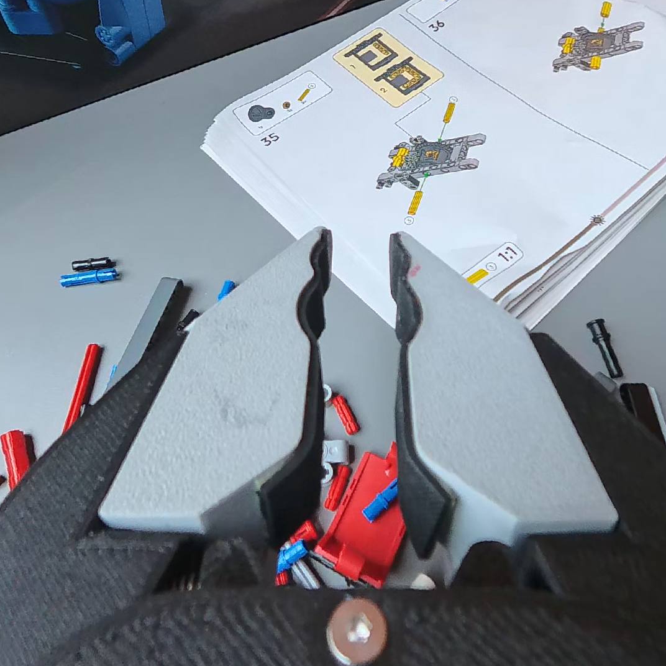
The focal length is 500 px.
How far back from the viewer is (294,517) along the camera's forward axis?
7.9 cm

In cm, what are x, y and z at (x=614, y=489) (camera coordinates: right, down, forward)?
(3.8, 2.1, 6.8)

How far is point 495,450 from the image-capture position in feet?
0.24

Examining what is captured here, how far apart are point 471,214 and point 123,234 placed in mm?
169

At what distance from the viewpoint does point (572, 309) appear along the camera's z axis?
212mm

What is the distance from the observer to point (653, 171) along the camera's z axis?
22.9cm

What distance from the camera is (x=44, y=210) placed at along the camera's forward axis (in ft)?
0.84

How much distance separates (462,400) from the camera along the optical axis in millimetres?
81

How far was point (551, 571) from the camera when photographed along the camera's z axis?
0.06 meters

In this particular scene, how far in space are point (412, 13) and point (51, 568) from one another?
0.34m

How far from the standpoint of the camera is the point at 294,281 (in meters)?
0.11

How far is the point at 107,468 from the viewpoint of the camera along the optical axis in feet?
0.24

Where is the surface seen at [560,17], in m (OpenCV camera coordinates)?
(0.142, -0.197, 0.283)

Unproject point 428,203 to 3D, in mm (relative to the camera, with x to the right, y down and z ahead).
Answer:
(48, -65, 238)
